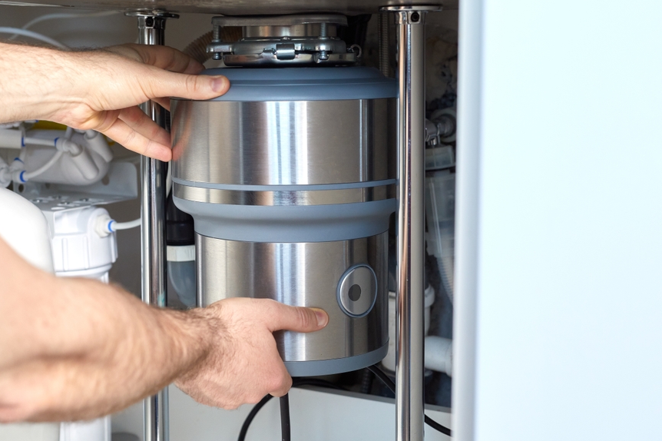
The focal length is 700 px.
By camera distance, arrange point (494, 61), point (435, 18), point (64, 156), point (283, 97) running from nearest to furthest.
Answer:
point (494, 61) → point (283, 97) → point (435, 18) → point (64, 156)

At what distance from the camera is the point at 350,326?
2.30 feet

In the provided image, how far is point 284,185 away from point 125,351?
0.25 meters

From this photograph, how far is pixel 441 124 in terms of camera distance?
0.92 meters

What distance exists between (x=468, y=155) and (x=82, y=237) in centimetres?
76

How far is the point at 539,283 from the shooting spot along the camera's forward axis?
1.25 ft

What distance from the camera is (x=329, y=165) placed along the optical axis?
0.65m

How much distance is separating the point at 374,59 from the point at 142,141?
1.32 ft

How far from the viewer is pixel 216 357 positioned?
0.58 metres

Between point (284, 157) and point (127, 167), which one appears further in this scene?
point (127, 167)

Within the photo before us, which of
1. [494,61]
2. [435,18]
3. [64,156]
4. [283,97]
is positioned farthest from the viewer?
[64,156]

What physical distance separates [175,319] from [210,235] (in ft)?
0.62

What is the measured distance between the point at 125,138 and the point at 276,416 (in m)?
0.50

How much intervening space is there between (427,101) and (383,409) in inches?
17.3

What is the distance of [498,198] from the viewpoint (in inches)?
15.0

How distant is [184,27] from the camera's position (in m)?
1.17

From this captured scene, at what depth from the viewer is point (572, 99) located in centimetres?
37

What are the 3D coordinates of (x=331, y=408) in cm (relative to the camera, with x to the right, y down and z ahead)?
(0, 27, 103)

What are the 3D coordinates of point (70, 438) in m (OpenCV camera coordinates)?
(-0.38, 0.32, 1.03)

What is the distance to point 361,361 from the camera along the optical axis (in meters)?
0.71

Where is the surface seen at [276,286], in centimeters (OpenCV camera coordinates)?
(-5, 6, 68)

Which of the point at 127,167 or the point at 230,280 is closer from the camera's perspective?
the point at 230,280
